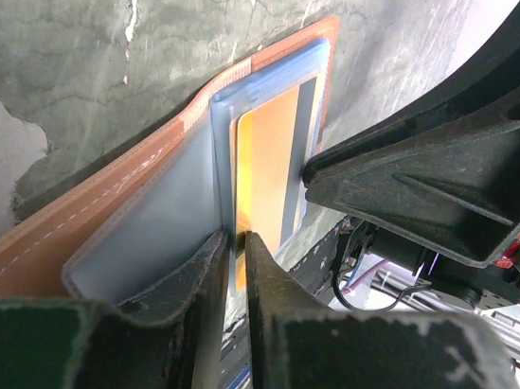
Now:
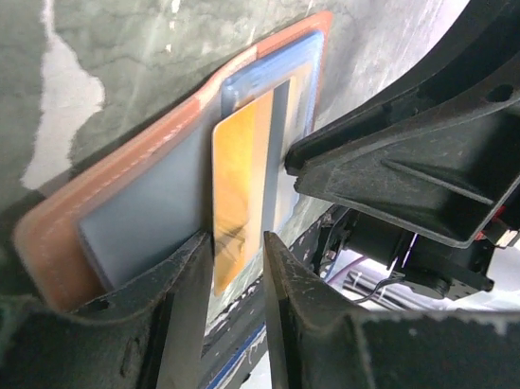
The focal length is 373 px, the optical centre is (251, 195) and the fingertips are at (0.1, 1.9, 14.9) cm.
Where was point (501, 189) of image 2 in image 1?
out of view
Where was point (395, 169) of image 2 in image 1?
[407, 184]
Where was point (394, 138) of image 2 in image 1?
[405, 153]
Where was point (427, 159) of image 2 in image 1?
[443, 175]
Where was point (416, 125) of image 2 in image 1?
[428, 140]
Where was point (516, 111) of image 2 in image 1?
out of view
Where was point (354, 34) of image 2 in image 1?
[366, 33]
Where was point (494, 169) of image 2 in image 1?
[518, 188]
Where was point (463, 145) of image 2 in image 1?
[483, 162]
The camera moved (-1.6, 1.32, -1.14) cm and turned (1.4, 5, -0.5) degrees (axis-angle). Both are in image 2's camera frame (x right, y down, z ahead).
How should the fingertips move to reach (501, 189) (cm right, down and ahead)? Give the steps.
In image 1: out of view, so can't triangulate
Estimated depth ≈ 14.7 cm
Right of the camera ≈ 10.0 cm
Down from the camera ≈ -0.2 cm
From the fingertips = (right, down, depth) − fingertips = (10.0, -0.2, 14.7) − (0.1, 1.9, 14.9) = (9.9, -2.1, -0.2) cm
Between the fingers? no
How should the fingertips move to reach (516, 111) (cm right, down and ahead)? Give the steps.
In image 1: out of view, so can't triangulate
Estimated depth ≈ 13.7 cm
Right of the camera ≈ 9.9 cm
Down from the camera ≈ -3.2 cm
From the fingertips = (right, down, depth) − fingertips = (9.9, -3.2, 13.7) − (0.1, 1.9, 14.9) = (9.8, -5.1, -1.2) cm
Between the fingers? no
